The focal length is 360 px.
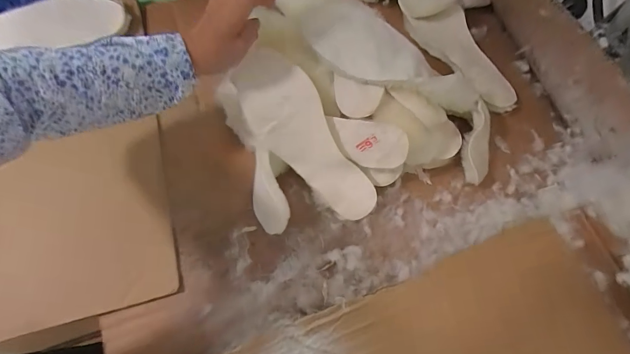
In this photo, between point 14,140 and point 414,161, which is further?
point 414,161

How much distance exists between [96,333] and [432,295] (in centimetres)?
42.1

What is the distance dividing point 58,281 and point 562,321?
0.626 meters

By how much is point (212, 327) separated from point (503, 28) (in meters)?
0.684

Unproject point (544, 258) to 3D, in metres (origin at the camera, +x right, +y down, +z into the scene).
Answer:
(0.293, 0.104, 0.461)

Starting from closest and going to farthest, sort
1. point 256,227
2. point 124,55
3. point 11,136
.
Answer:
point 11,136
point 124,55
point 256,227

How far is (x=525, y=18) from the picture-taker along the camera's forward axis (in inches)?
22.27

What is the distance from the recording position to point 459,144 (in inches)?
20.82

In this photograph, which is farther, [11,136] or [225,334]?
[225,334]

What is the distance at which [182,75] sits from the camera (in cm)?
39.1

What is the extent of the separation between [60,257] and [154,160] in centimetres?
16.6

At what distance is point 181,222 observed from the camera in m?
0.503

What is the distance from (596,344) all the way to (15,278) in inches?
27.79

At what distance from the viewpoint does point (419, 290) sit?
43.6cm

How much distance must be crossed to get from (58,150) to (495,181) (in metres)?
0.614

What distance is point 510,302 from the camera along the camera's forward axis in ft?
1.449

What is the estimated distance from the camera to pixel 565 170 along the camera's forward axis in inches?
21.80

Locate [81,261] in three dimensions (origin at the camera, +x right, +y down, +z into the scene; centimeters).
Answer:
(-29.8, 10.7, 46.0)

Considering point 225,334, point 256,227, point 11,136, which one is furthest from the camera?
point 256,227

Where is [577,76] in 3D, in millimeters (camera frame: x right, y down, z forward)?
(368, -142, 506)

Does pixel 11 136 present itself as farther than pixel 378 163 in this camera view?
No

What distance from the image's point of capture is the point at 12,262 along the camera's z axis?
1.427 ft

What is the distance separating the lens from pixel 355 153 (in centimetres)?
49.0
